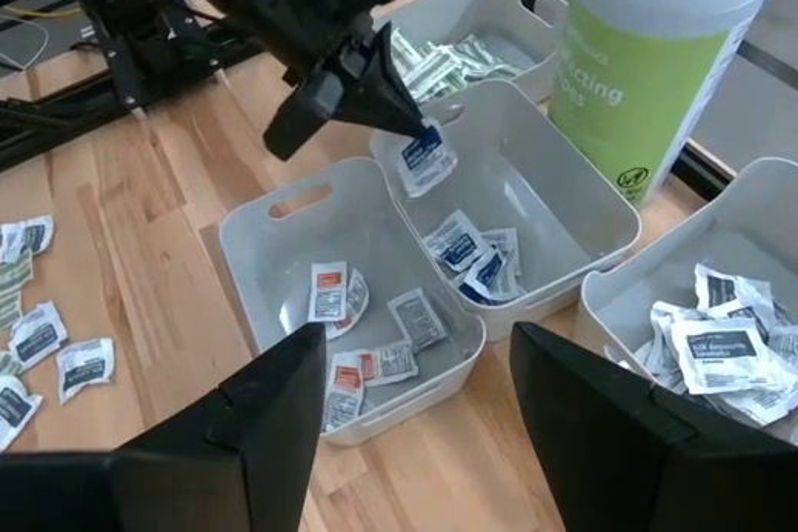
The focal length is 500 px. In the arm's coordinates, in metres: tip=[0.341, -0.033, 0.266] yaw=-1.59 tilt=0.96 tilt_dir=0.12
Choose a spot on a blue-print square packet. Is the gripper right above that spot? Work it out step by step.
Blue-print square packet: pixel (422, 154)
Spot straight below the gripper: (472, 503)
Error right in the image ≈ -0.012 m
Error up in the image ≈ 0.229 m
Image right, in the arm's axes = (cos(yaw), sin(yaw)) = (cos(-1.59), sin(-1.59)) = (-0.019, -1.000)
Image up, in the arm's axes = (-sin(yaw), cos(yaw)) = (1.000, -0.019)
Move = error right · image right + error up · image up = -0.012 · (-0.019, -1.000) + 0.229 · (1.000, -0.019) = (0.229, 0.008) m
Goal = tip + move = (0.341, -0.033) + (0.229, 0.008) = (0.570, -0.025) m
Length of the move = √(0.229² + 0.008²) = 0.229 m
Lined up (within 0.02 m)? 0.229 ≥ 0.02, so no
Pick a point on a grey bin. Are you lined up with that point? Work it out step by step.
Grey bin: pixel (552, 209)
Spot straight below the gripper: (472, 503)
Error right in the image ≈ 0.094 m
Error up in the image ≈ 0.231 m
Image right, in the arm's axes = (cos(yaw), sin(yaw)) = (cos(-1.59), sin(-1.59)) = (-0.019, -1.000)
Image up, in the arm's axes = (-sin(yaw), cos(yaw)) = (1.000, -0.019)
Move = error right · image right + error up · image up = 0.094 · (-0.019, -1.000) + 0.231 · (1.000, -0.019) = (0.229, -0.098) m
Goal = tip + move = (0.341, -0.033) + (0.229, -0.098) = (0.570, -0.131) m
Length of the move = √(0.229² + (-0.098)²) = 0.249 m
Lined up (within 0.02 m)? 0.249 ≥ 0.02, so no
